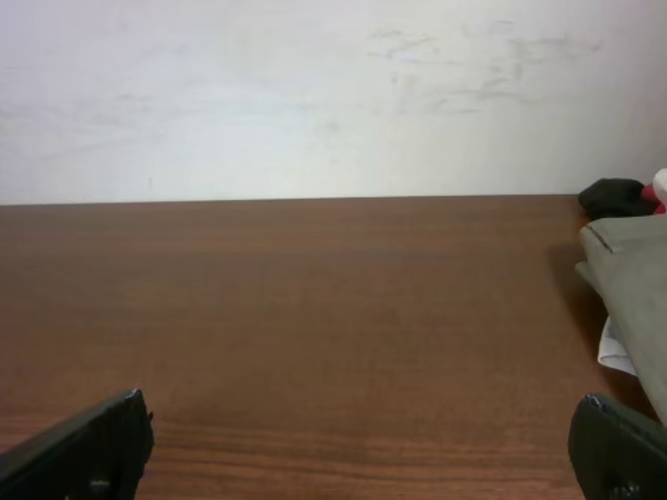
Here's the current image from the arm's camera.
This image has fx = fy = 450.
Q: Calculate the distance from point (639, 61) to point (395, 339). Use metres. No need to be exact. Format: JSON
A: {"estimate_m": 0.46}
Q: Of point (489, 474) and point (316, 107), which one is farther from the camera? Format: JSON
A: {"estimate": "point (316, 107)"}
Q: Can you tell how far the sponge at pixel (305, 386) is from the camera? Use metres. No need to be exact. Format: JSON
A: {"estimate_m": null}
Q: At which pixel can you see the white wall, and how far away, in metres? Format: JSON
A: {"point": [309, 96], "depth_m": 0.58}
